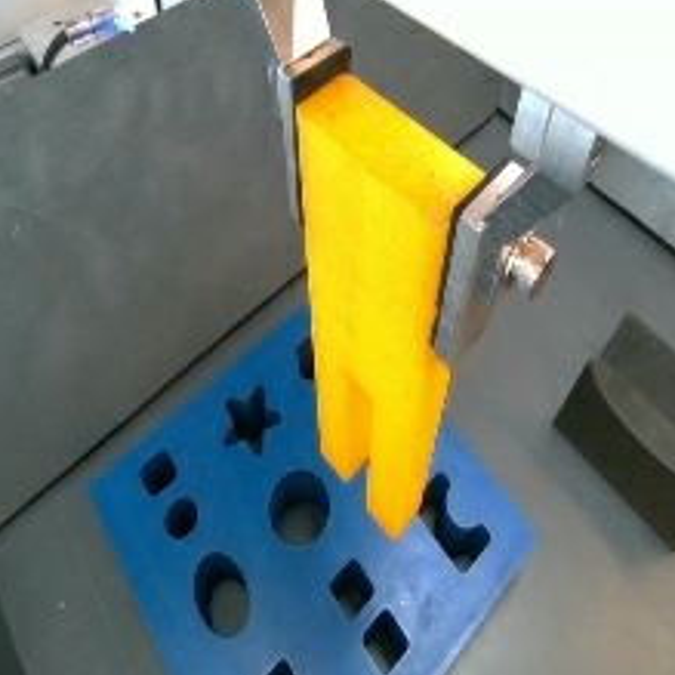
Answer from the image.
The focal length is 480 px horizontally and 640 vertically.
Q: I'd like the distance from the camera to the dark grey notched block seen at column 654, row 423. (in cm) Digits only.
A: 41.0
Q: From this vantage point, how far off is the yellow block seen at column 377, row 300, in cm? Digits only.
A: 14.6
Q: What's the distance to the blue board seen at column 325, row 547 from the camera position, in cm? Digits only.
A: 32.1
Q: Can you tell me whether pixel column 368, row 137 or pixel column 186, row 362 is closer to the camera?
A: pixel column 368, row 137
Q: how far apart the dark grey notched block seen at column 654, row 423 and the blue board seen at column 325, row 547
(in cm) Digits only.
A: 30.4
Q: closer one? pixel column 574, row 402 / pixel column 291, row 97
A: pixel column 291, row 97
